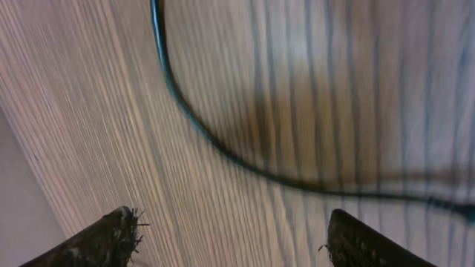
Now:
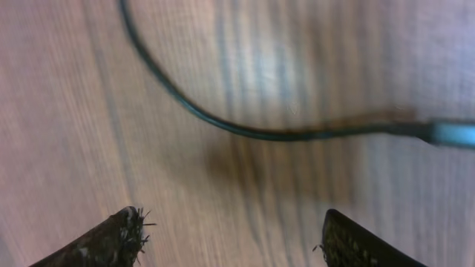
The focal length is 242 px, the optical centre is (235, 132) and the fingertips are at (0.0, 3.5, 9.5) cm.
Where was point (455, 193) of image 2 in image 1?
out of view
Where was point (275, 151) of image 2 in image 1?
[310, 200]
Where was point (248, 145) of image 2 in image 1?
[283, 192]
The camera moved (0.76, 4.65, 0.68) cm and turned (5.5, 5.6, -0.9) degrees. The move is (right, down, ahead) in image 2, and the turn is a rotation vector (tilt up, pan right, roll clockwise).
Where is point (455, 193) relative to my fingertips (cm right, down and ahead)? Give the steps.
Match in image 1: out of view, so can't triangulate
Depth: about 12.6 cm
Right of the camera = (x - centre x) * depth / focal length = (455 - 235) * 12.6 / 242 = 11.5 cm
Down from the camera = (y - centre y) * depth / focal length = (193 - 132) * 12.6 / 242 = 3.2 cm
From the fingertips = (right, down, depth) - fingertips = (11.5, 3.2, 12.6) - (0.0, 3.5, 9.5) = (11.5, -0.3, 3.1) cm
Between the fingers? no
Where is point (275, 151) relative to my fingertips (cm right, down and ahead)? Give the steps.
Match in image 1: (310, 200)
Lens distortion: small
With the camera's turn undone = (310, 200) rotated by (-5.5, -5.6, 0.9) degrees = (285, 225)
Parallax in y = 225 - 151 = 74 px
Pixels from centre = 225 - 132 = 93 px
Depth = (focal length * move down - pixels from centre * move ahead) / parallax = (242 * 4.65 - 93 * 0.68) / 74 = (1125.3 - 63.24) / 74 = 1062.06 / 74 = 14.4 cm
Right of the camera = (x - centre x) * depth / focal length = (275 - 235) * 14.4 / 242 = 2.4 cm
Down from the camera = (y - centre y) * depth / focal length = (151 - 132) * 14.4 / 242 = 1.1 cm
From the fingertips = (right, down, depth) - fingertips = (2.4, 1.1, 14.4) - (0.0, 3.5, 9.5) = (2.4, -2.4, 4.9) cm
Between the fingers? no
